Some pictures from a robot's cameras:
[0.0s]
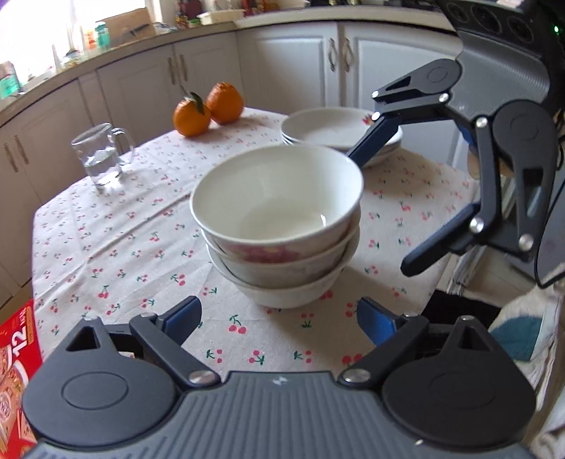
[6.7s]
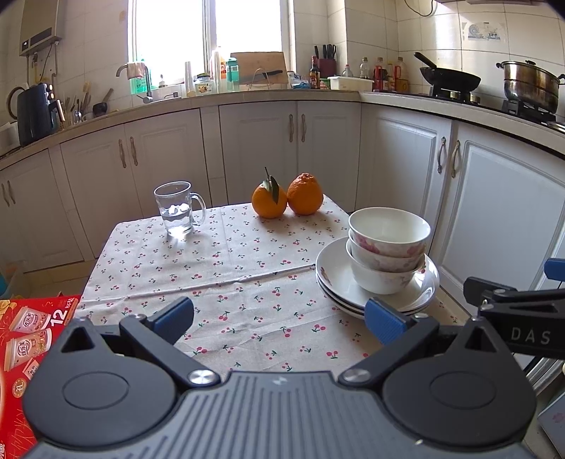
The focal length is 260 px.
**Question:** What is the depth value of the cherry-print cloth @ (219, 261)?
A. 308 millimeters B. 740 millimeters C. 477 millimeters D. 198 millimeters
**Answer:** C

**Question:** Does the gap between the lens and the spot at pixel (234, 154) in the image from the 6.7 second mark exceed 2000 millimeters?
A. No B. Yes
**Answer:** A

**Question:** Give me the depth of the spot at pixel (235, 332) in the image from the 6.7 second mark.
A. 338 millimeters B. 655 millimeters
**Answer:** A

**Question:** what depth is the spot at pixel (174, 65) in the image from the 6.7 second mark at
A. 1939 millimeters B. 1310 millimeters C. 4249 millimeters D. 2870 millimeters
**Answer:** B

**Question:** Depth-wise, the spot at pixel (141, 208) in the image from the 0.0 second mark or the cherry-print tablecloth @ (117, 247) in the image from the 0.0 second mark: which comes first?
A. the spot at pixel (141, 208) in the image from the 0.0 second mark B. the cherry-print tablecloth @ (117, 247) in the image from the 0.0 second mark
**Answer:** B

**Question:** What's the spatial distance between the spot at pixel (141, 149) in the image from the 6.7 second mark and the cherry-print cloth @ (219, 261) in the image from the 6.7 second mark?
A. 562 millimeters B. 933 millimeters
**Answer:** B

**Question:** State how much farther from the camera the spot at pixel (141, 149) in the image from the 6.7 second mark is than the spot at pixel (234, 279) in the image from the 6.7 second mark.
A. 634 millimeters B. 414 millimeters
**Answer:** A

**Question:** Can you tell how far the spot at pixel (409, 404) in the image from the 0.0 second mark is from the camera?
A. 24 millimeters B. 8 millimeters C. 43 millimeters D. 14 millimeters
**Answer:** C

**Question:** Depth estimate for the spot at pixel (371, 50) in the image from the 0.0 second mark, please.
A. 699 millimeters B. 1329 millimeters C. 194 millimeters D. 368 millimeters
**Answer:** A

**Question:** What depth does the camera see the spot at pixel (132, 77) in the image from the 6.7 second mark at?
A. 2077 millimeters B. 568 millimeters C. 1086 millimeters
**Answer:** C

